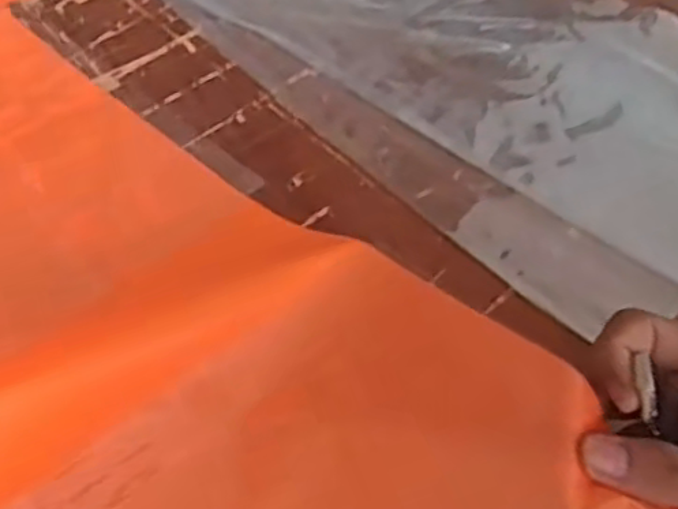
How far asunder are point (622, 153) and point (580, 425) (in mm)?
250

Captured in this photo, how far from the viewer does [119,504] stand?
1.098 ft

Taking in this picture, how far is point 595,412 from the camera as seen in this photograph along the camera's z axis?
31.1cm

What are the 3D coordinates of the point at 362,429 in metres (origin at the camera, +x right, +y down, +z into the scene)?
(0.007, 0.071, 0.341)

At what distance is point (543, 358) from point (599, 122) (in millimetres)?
249

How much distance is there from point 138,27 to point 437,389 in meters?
0.312

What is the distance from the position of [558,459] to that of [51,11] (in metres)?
0.399

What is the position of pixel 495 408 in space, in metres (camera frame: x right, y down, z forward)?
(0.056, 0.058, 0.323)

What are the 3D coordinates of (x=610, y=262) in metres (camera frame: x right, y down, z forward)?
(0.139, 0.004, 0.462)

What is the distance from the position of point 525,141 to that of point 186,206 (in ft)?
0.691

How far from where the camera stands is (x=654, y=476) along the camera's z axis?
300mm

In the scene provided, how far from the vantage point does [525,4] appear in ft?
1.888

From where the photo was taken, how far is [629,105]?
54.6 centimetres

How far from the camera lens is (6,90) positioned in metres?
0.453

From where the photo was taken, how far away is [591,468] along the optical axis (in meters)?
0.304

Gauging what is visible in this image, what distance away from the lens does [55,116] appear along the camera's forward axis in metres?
0.444

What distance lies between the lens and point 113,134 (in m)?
0.444
